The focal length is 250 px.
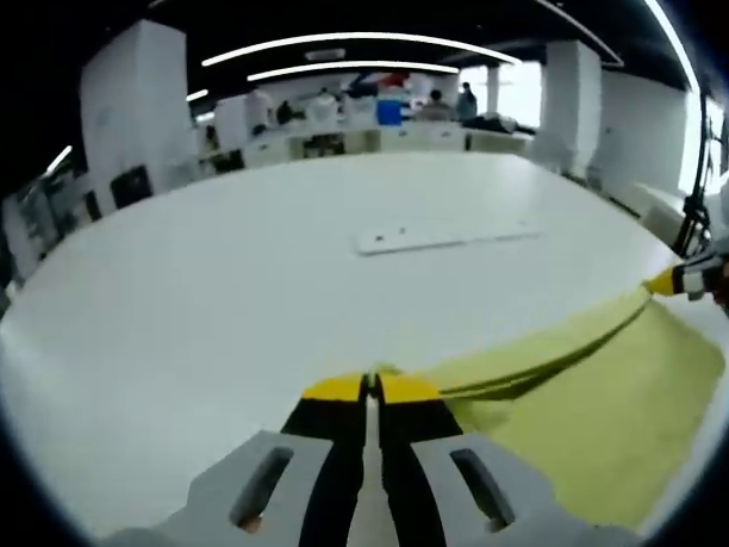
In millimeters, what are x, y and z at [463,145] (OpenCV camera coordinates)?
(932, -1192, 2032)

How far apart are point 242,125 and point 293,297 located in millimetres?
2133

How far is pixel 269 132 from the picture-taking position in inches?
84.74

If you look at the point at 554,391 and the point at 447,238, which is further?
the point at 447,238

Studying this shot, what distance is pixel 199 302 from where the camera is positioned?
0.227m

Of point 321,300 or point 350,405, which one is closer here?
point 350,405

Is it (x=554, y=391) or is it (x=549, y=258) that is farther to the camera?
(x=549, y=258)

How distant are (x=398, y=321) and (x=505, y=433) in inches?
4.72

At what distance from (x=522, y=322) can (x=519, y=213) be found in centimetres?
26.3

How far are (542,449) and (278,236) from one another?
0.361 meters

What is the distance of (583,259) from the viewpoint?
0.250 m

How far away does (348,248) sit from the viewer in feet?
0.962

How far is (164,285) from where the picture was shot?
0.254 meters

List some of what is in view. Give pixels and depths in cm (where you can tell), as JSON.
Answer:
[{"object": "white table", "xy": [216, 297], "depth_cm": 23.3}, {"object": "yellow-green garment", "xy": [597, 404]}]

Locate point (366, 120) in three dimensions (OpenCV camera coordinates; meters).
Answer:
(0.012, -1.335, 1.939)

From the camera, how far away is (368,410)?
0.137 meters

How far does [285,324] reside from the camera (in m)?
0.202

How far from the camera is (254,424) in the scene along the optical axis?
0.426 ft
